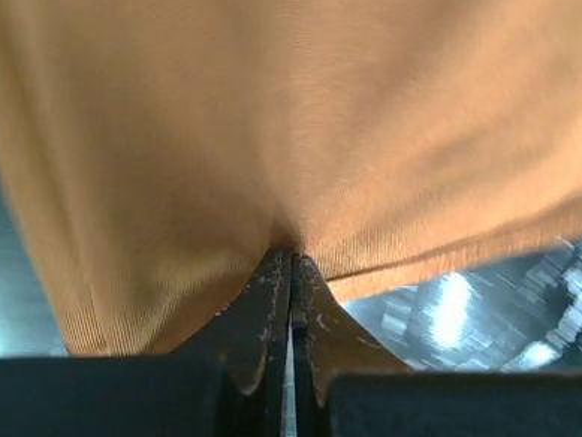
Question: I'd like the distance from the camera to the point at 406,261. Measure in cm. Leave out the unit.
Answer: 17.1

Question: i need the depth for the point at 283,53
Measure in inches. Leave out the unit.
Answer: 4.7

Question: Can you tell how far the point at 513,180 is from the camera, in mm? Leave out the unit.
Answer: 165

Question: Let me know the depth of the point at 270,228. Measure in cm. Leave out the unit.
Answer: 14.5

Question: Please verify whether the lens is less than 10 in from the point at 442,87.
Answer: Yes

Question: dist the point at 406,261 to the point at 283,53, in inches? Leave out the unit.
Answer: 3.1

